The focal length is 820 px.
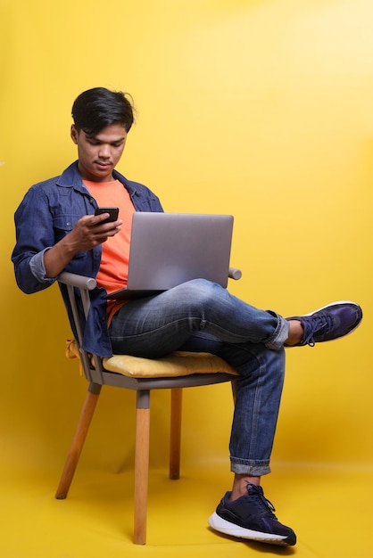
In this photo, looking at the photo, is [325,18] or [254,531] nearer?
[254,531]

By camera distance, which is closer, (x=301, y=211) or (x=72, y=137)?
(x=72, y=137)

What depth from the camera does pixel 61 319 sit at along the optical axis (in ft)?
9.45

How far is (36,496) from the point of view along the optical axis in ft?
8.22

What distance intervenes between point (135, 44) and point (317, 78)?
2.15ft

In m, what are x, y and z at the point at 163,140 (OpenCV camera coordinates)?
(-0.08, -0.49, 2.88)

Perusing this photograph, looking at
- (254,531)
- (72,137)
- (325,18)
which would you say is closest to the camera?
(254,531)

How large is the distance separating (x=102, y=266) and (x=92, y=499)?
0.73 metres

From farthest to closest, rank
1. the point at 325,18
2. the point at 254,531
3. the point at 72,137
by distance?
1. the point at 325,18
2. the point at 72,137
3. the point at 254,531

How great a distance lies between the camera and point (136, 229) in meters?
2.04

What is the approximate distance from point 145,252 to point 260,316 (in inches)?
13.2

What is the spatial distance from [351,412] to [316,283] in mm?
478

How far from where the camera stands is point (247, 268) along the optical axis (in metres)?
2.91

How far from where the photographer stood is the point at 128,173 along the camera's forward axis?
2873 mm

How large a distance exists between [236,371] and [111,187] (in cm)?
69

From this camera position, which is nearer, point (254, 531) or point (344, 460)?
point (254, 531)

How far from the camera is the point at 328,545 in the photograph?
83.4 inches

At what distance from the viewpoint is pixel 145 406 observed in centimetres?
212

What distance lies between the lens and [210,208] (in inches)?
114

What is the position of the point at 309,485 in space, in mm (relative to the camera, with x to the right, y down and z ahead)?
(400, 674, 2666)

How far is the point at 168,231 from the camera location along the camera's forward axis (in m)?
2.09

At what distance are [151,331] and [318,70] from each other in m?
1.29

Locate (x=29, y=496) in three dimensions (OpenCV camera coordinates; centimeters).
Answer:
(-48, 67, 251)
